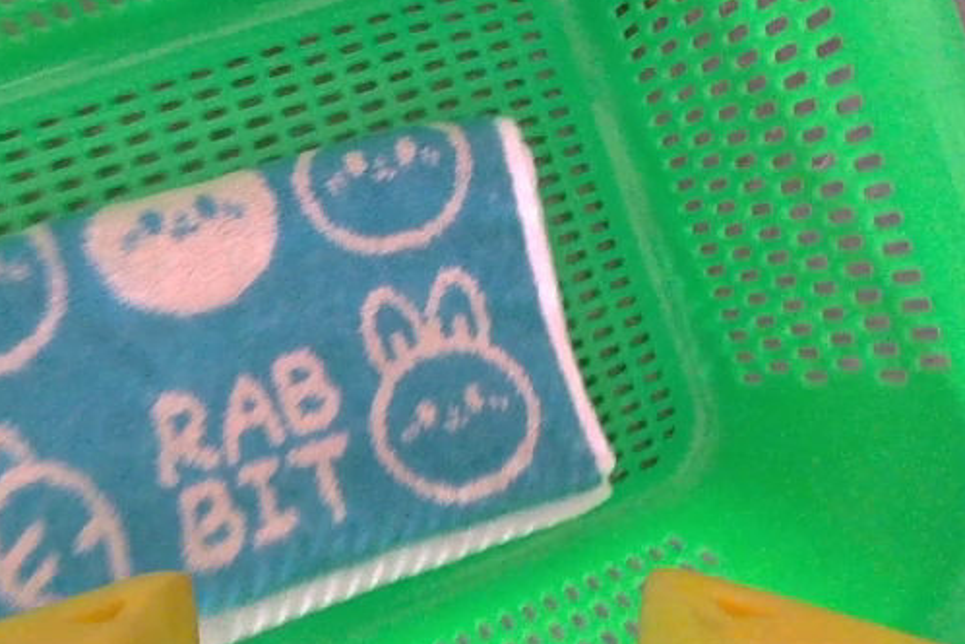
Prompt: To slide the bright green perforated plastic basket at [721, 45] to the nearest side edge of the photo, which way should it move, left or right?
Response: Right

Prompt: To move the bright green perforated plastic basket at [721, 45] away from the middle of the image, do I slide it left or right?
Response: Right

